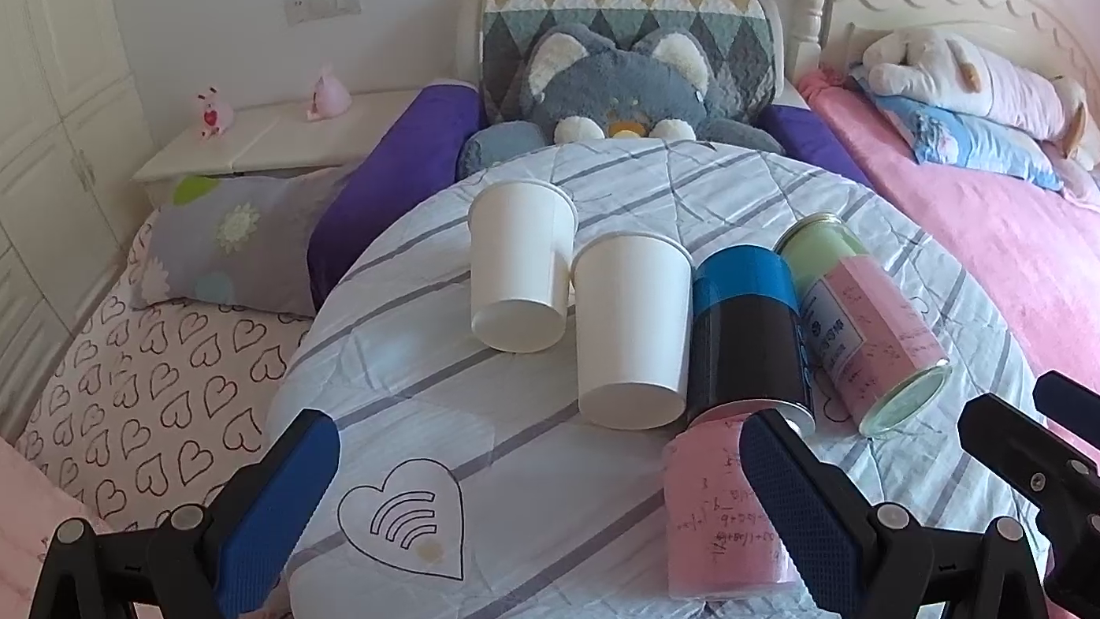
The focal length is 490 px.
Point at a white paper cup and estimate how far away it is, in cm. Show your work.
Position in the image: (522, 221)
Endpoints: (522, 179), (522, 352)
Apparent span = 352 − 179 = 173 px
Real span ≈ 10.3 cm
Depth = focal length × real span ÷ apparent span = 490 × 10.3 ÷ 173 = 29.2 cm
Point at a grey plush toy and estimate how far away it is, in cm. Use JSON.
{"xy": [584, 90], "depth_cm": 88.6}
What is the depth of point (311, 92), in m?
1.31
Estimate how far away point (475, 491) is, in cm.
21.6
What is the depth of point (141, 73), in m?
1.26
